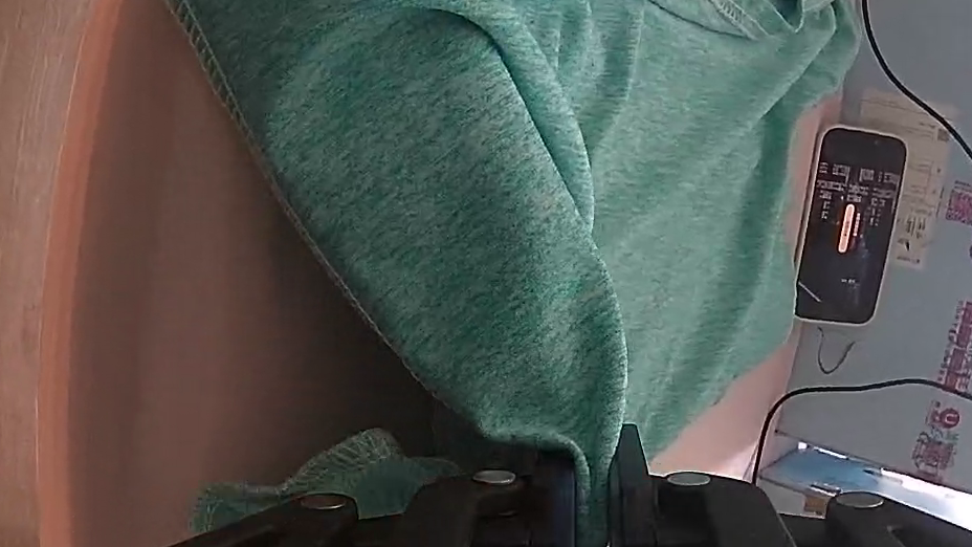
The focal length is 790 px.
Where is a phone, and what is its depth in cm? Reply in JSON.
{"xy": [849, 203], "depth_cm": 56.1}
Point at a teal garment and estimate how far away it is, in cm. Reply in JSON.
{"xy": [489, 184], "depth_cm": 13.2}
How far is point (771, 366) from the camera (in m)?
0.590
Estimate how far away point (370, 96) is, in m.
0.128
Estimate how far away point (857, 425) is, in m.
0.609
